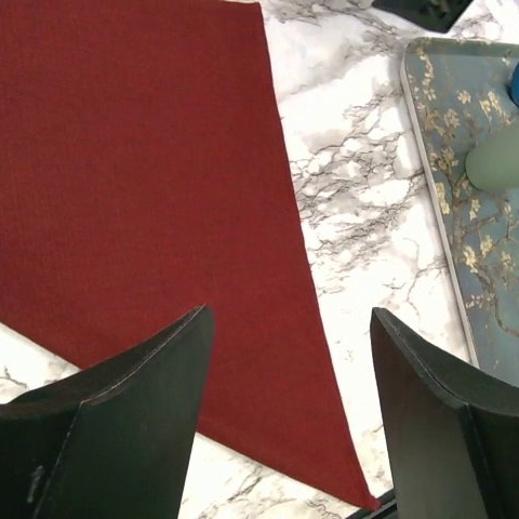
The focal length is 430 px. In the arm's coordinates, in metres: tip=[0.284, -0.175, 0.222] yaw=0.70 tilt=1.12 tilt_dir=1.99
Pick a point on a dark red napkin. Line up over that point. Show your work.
Dark red napkin: at (127, 191)
Where the gripper would land: (167, 329)
Error right in the picture ~ -0.036 m
Error up in the picture ~ 0.103 m
Picture right, in the arm's axes = (cos(yaw), sin(yaw)) = (cos(0.70), sin(0.70)) = (0.765, 0.644)
Picture up, in the arm's axes = (-sin(yaw), cos(yaw)) = (-0.644, 0.765)
Move = error right * picture right + error up * picture up = -0.036 * (0.765, 0.644) + 0.103 * (-0.644, 0.765) = (-0.094, 0.056) m
Target = tip + move = (0.284, -0.175) + (-0.094, 0.056) = (0.190, -0.119) m
Distance to move = sqrt((-0.094)**2 + 0.056**2) = 0.109 m
Lined up before the move (within 0.02 m)? 0.109 >= 0.02, so no
